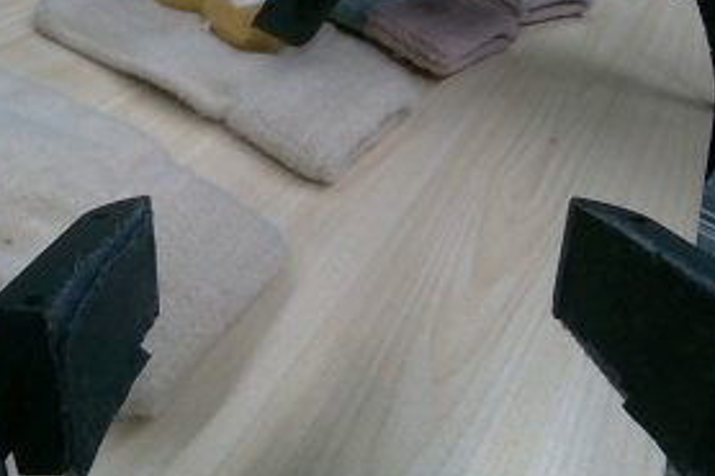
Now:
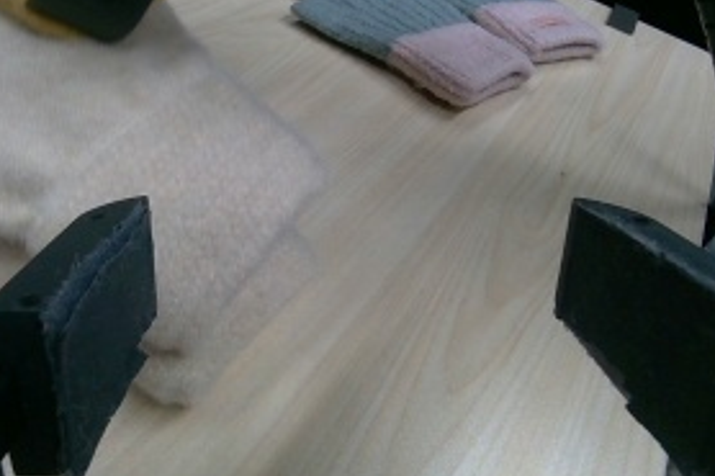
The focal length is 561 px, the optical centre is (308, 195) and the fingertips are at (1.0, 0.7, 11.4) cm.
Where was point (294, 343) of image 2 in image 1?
[267, 340]
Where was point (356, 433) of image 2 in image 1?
[336, 433]
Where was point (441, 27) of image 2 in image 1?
out of view
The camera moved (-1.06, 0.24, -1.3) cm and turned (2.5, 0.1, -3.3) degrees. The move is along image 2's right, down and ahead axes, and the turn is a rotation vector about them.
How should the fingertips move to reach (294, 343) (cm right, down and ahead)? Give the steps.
Match in image 1: (267, 340)
Lens distortion: small
Corrected for the turn = (267, 340) rotated by (-2.5, -0.1, 3.3) degrees = (256, 364)
Disparity in x = 256 − 294 = -38 px
Pixels from centre = 256 − 308 = -52 px
Depth = (focal length × move right − pixels from centre × move ahead) / disparity = (561 × (-1.06) − (-52) × (-1.3)) / (-38) = (-594.66 − 67.6) / (-38) = -662.26 / (-38) = 17.4 cm
Right of the camera = (x − centre x) × depth / focal length = (294 − 308) × 17.4 / 561 = -0.4 cm
Down from the camera = (y − centre y) × depth / focal length = (343 − 195) × 17.4 / 561 = 4.6 cm
Offset = (right, down, depth) − fingertips = (-0.4, 4.6, 17.4) − (1.0, 0.7, 11.4) = (-1.4, 3.9, 6.0) cm
Between the fingers? no
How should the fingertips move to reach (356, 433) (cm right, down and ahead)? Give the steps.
Match in image 1: (336, 433)
Lens distortion: small
Corrected for the turn = (336, 433) rotated by (-2.5, -0.1, 3.3) degrees = (321, 464)
Disparity in x = 321 − 356 = -35 px
Pixels from centre = 321 − 308 = 13 px
Depth = (focal length × move right − pixels from centre × move ahead) / disparity = (561 × (-1.06) − 13 × (-1.3)) / (-35) = (-594.66 − (-16.9)) / (-35) = -577.76 / (-35) = 16.5 cm
Right of the camera = (x − centre x) × depth / focal length = (356 − 308) × 16.5 / 561 = 1.4 cm
Down from the camera = (y − centre y) × depth / focal length = (433 − 195) × 16.5 / 561 = 7.0 cm
Offset = (right, down, depth) − fingertips = (1.4, 7.0, 16.5) − (1.0, 0.7, 11.4) = (0.4, 6.3, 5.1) cm
Between the fingers? no
